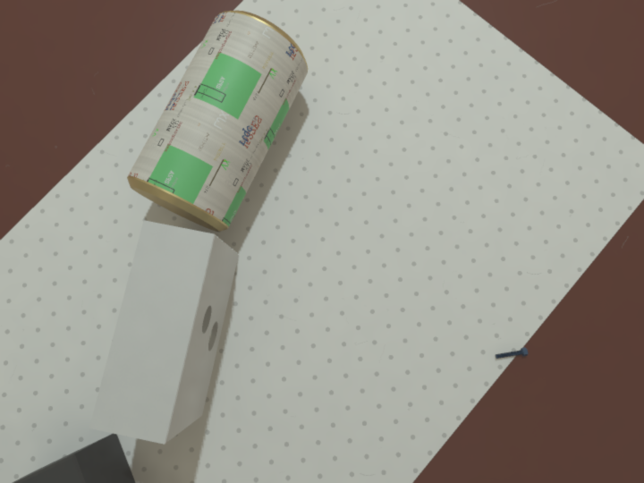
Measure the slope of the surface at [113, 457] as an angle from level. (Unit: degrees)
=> 90 deg
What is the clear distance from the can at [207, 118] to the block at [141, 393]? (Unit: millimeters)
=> 8 millimeters
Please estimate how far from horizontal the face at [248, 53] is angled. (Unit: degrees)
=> 12 deg
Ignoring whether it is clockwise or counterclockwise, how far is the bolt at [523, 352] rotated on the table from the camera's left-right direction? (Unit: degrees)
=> 9 deg
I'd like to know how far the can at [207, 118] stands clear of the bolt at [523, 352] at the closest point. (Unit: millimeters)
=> 188 millimeters
